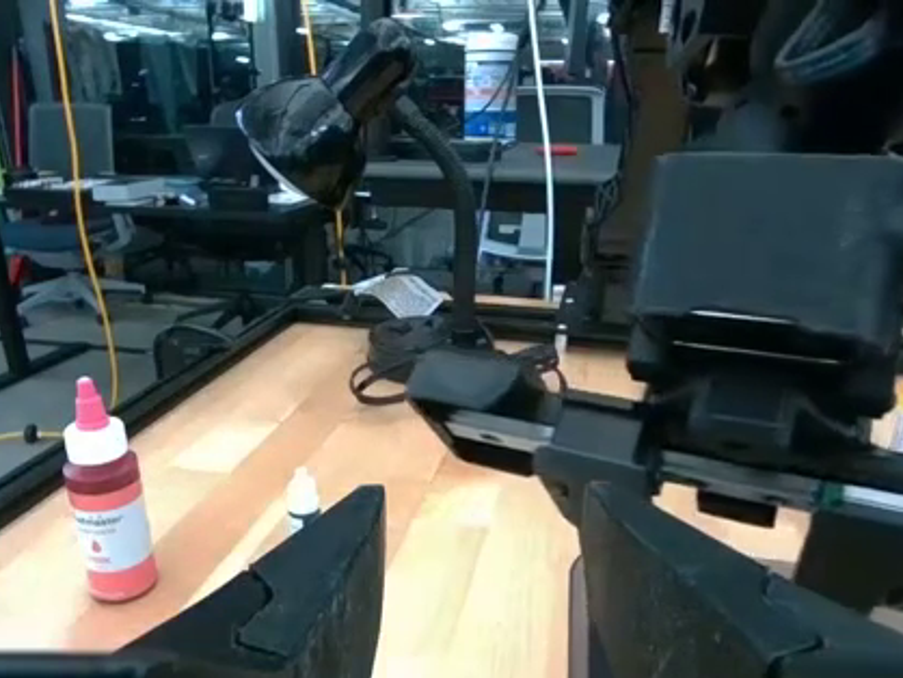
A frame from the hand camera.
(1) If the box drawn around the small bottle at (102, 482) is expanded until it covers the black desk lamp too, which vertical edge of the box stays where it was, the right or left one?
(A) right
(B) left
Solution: B
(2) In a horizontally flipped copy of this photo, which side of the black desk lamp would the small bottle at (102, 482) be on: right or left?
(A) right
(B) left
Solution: A
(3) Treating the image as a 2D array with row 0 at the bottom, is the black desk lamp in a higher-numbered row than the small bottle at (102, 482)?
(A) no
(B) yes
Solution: B
